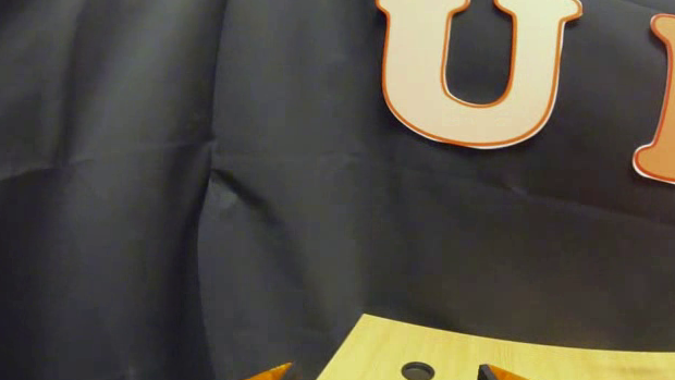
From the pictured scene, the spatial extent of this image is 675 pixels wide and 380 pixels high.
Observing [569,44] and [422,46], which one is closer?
[569,44]

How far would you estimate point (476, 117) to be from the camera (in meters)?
0.509

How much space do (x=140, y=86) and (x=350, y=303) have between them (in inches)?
23.81

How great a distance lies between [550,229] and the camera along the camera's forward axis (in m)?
0.491

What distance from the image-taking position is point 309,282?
66.5cm

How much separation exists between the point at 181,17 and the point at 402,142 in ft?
1.568

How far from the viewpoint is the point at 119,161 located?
46.8 cm

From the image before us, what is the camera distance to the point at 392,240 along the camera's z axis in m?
0.633

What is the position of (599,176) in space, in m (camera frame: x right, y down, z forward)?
(0.404, -0.034, 0.432)

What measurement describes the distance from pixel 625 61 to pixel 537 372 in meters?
0.600

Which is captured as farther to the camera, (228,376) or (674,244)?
(228,376)

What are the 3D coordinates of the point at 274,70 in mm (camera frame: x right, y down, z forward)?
(-118, -245, 589)

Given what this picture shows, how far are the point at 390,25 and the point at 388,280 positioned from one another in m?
0.542

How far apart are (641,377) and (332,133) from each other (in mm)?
778

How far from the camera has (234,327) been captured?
0.647m

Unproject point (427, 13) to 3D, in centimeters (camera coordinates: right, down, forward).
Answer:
(13.7, -34.2, 50.5)

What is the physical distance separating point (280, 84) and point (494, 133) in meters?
0.378

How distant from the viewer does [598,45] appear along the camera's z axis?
375 mm

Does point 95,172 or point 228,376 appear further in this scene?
point 228,376

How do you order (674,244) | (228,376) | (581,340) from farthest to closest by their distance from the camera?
(228,376) → (581,340) → (674,244)

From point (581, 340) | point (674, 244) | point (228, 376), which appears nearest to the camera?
point (674, 244)

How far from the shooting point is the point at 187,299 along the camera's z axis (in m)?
0.600

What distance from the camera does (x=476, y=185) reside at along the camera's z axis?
1.770ft
